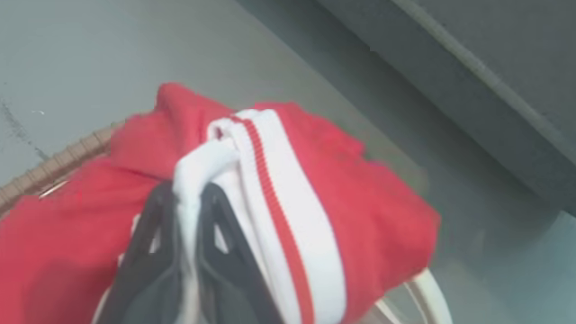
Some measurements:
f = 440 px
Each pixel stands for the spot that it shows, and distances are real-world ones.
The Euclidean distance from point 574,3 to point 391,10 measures 90 millimetres.
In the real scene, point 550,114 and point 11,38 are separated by 393 millimetres, point to point.
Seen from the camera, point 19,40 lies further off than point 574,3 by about 106 millimetres.
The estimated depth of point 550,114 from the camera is 272 millimetres.
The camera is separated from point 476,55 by 273 millimetres.
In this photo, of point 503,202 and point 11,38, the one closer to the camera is point 11,38.
